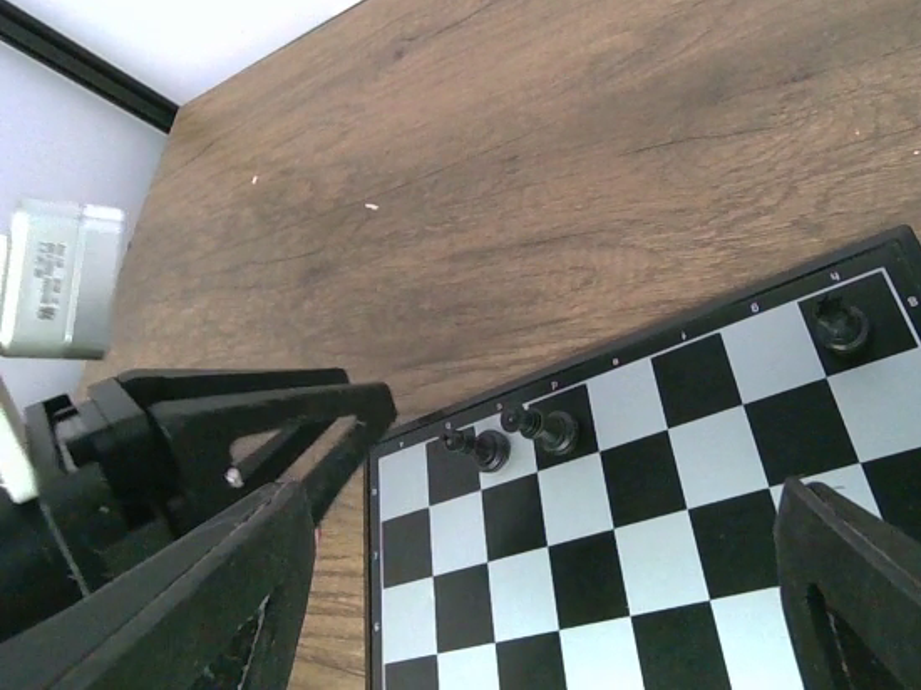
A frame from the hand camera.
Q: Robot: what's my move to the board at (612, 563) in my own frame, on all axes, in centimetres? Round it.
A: 3 centimeters to the right, 13 centimeters down, 11 centimeters forward.
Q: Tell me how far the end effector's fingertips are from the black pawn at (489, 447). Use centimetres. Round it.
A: Approximately 21 centimeters.
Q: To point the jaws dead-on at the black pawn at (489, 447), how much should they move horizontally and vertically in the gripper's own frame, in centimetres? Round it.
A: 2 centimeters to the left, 12 centimeters down.
